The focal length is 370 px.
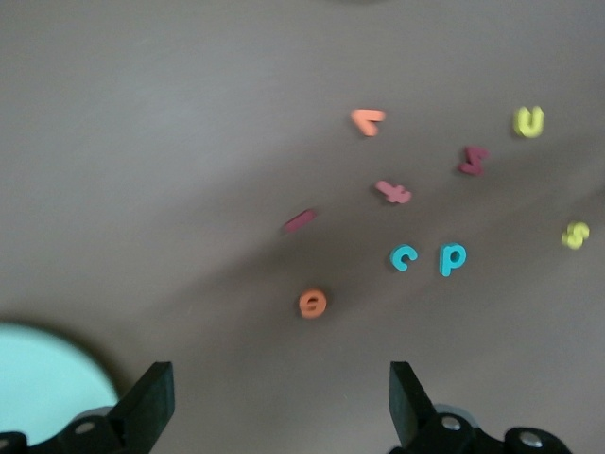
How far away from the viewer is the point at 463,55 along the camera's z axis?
324 mm

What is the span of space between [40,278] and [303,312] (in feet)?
0.755

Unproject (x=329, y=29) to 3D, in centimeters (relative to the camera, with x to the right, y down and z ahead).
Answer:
(2.0, -16.7, 30.1)

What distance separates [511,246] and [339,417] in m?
0.254

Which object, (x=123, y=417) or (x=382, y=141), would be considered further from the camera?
(x=382, y=141)

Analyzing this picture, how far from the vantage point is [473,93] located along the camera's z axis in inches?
13.10

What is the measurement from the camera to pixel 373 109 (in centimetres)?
32.2

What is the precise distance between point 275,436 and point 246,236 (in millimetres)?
216

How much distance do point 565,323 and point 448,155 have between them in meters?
0.244

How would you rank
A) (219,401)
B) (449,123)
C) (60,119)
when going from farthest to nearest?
(219,401), (449,123), (60,119)

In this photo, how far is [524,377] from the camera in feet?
1.363

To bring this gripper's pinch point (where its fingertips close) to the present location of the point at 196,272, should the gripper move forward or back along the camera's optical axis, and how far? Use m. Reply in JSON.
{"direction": "forward", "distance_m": 0.164}

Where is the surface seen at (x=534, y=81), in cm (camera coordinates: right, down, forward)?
(21.4, -14.0, 33.9)

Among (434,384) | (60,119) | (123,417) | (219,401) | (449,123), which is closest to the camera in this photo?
(123,417)

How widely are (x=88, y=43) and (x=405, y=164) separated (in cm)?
27.6

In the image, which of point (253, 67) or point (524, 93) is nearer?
point (253, 67)

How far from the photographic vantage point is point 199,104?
29.8cm

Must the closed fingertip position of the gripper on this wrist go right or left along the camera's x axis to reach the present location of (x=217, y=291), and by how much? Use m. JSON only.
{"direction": "left", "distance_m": 0.070}

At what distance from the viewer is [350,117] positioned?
1.051 ft

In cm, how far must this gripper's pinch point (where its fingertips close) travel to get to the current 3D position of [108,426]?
7.6

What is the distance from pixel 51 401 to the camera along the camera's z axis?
32.5 centimetres

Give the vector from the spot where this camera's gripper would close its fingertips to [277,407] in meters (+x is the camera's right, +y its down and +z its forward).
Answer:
(-0.018, 0.117, 0.208)

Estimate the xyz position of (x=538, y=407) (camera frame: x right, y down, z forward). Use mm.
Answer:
(275, 208, 429)

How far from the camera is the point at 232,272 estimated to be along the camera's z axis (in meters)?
0.334

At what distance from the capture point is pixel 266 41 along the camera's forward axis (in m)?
0.295

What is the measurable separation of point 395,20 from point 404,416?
306 millimetres

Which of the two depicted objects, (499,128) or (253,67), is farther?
(499,128)
